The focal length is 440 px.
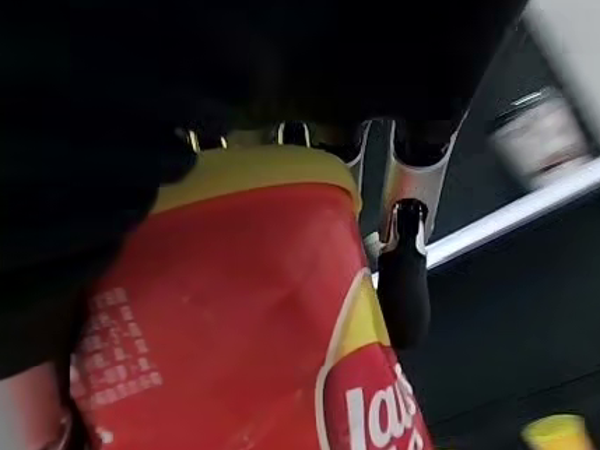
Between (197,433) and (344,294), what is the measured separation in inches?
1.46

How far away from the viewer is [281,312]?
0.269 ft

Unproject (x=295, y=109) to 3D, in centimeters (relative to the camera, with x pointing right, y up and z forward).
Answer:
(-0.1, 2.0, 8.1)

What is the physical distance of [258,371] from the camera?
3.13 inches

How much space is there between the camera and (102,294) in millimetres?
81

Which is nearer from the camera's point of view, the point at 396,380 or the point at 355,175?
the point at 396,380

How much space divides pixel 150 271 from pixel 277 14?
0.05 meters

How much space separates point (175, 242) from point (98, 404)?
3.2cm

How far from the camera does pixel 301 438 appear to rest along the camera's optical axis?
0.252 feet

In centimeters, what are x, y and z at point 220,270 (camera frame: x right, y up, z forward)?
(-1.5, -0.9, 8.3)

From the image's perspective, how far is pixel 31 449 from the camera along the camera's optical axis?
7.7 cm

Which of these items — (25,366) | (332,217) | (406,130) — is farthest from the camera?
(406,130)

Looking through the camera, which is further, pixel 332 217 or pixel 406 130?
pixel 406 130

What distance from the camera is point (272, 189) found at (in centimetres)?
8.8

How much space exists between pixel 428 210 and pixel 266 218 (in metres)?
0.07

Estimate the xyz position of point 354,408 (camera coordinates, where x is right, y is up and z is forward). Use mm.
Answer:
(10, -35, 80)

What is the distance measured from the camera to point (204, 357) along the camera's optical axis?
79mm

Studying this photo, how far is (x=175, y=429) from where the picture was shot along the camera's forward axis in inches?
2.96

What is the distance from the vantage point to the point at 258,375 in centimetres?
7.9

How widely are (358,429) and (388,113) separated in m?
0.06

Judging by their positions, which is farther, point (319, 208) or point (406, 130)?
point (406, 130)

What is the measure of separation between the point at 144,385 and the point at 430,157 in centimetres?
9.1

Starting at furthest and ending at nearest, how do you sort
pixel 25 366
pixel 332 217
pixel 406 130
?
pixel 406 130, pixel 332 217, pixel 25 366
